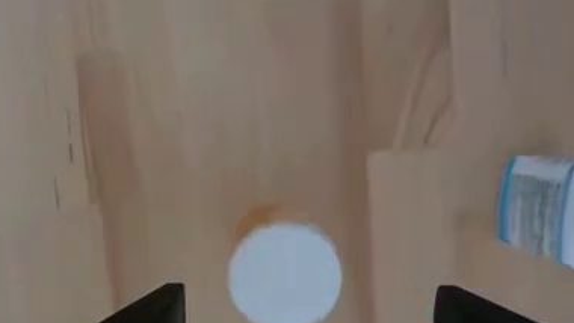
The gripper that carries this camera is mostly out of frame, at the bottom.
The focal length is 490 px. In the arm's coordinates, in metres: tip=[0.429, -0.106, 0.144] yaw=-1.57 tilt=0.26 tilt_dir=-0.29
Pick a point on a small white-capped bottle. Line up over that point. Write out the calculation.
Small white-capped bottle: pixel (286, 273)
Where the gripper would land: (286, 254)
Gap right in the picture: about 0.000 m
Gap up in the picture: about -0.008 m
Picture right, in the arm's axes = (cos(yaw), sin(yaw)) = (cos(-1.57), sin(-1.57)) = (0.001, -1.000)
Picture up, in the arm's axes = (-sin(yaw), cos(yaw)) = (1.000, 0.001)
Move = gap right * picture right + gap up * picture up = 0.000 * (0.001, -1.000) + (-0.008) * (1.000, 0.001) = (-0.008, 0.000) m
Goal = tip + move = (0.429, -0.106) + (-0.008, 0.000) = (0.421, -0.106) m
Length of the move = sqrt((-0.008)^2 + 0.000^2) = 0.008 m
Lined up already (within 0.02 m)? 0.008 < 0.02, so yes
